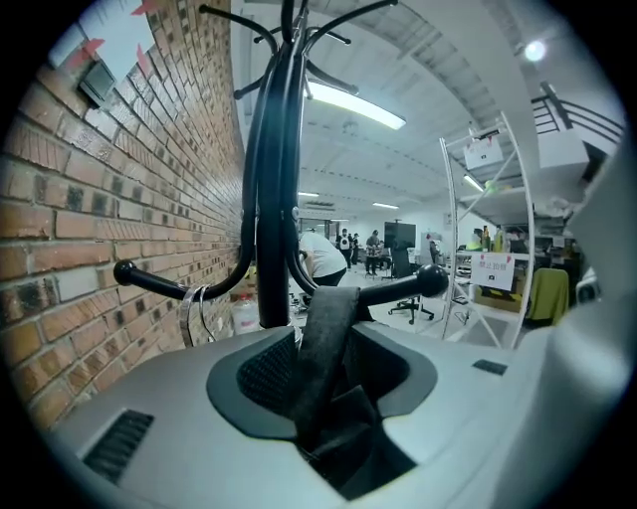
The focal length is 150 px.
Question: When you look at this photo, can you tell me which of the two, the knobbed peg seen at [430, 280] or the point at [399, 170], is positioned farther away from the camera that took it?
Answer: the point at [399, 170]

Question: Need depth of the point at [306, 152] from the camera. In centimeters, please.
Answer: 260.2 centimeters

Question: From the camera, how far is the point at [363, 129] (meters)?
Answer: 1.932 meters

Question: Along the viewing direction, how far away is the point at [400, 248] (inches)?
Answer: 87.8 inches

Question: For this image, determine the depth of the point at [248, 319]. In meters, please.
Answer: 1.425 meters

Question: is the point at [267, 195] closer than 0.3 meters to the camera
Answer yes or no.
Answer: yes

